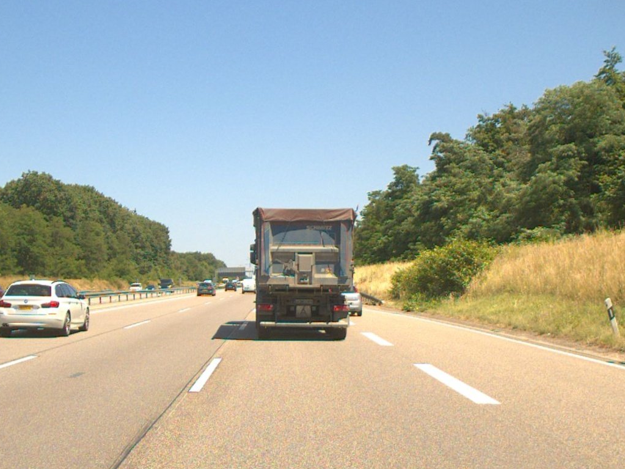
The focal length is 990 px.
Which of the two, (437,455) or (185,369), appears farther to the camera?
(185,369)

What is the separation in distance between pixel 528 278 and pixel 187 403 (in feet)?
94.7

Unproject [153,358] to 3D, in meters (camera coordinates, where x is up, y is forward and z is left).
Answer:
(-2.36, 19.46, 3.18)

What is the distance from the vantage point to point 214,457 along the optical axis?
864 centimetres

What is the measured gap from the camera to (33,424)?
1053 centimetres

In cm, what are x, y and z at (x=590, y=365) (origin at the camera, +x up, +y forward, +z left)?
(-235, 1891, -521)

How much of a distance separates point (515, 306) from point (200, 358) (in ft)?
62.7

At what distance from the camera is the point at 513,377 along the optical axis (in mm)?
16310

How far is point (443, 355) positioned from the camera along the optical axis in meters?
21.1

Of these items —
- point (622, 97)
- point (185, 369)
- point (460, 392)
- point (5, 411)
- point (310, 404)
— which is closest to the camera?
point (5, 411)

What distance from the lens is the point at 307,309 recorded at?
25.2 meters

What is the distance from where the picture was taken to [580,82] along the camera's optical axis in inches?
2894

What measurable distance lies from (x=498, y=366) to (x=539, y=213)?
59.9m

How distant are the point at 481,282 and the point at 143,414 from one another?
3707cm

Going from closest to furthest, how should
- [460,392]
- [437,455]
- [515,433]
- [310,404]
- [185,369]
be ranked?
[437,455] → [515,433] → [310,404] → [460,392] → [185,369]

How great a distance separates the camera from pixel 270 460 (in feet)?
28.0

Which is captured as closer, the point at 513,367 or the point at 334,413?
the point at 334,413

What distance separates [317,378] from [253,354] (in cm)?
543

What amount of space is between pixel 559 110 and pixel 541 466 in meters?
69.0

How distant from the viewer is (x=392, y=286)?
69.6m

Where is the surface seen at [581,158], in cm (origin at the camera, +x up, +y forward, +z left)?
(522, 7288, -1932)

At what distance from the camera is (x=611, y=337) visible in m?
23.8
